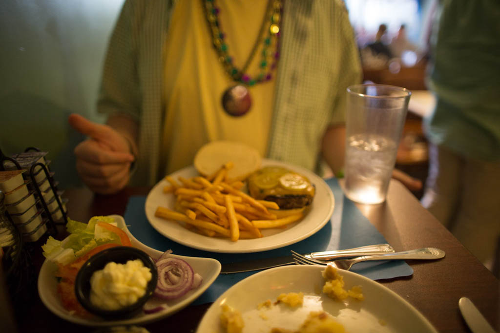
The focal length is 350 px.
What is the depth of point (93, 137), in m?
0.544
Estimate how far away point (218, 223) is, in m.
0.465
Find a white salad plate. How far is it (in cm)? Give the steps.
Pixel: (312, 283)
Endpoints: (218, 299), (428, 321)
Apparent size = sqrt((428 - 218)^2 + (321 - 299)^2) = 211 px
True size ≈ 20.6 cm
Distance = focal length * true size / apparent size = 350 * 20.6 / 211 = 34.2 cm
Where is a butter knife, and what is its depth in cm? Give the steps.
Pixel: (313, 254)
Endpoints: (220, 271), (391, 247)
Apparent size = sqrt((391 - 220)^2 + (271 - 247)^2) = 173 px
True size ≈ 20.8 cm
Distance = focal length * true size / apparent size = 350 * 20.8 / 173 = 42.1 cm
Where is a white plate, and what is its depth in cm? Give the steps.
Pixel: (244, 245)
Endpoints: (149, 221), (331, 215)
Apparent size = sqrt((331 - 149)^2 + (221 - 215)^2) = 182 px
True size ≈ 24.0 cm
Distance = focal length * true size / apparent size = 350 * 24.0 / 182 = 46.2 cm
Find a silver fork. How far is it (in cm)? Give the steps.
Pixel: (365, 258)
Endpoints: (296, 262), (444, 253)
Apparent size = sqrt((444 - 296)^2 + (262 - 253)^2) = 148 px
True size ≈ 17.8 cm
Distance = focal length * true size / apparent size = 350 * 17.8 / 148 = 42.1 cm
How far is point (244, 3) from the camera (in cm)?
67.7
